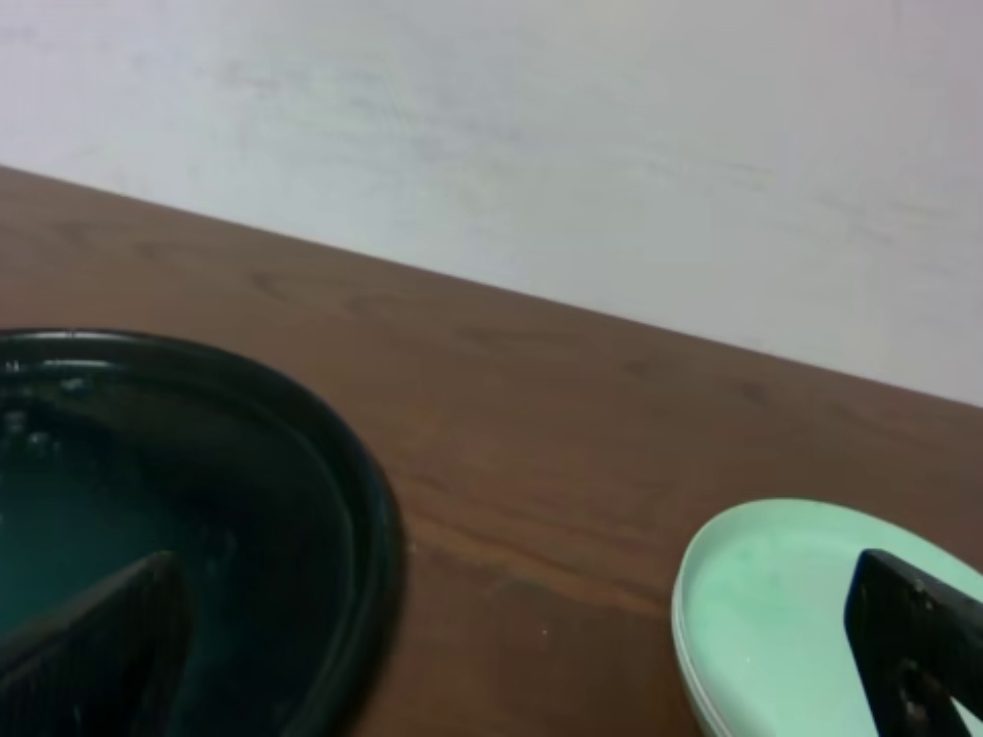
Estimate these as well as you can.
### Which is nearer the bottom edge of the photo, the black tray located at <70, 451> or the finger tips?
The finger tips

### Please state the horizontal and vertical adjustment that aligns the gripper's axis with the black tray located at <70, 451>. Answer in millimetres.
231 mm to the left, 113 mm down

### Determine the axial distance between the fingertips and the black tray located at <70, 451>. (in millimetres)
Approx. 222 mm

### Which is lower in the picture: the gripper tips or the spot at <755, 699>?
The spot at <755, 699>

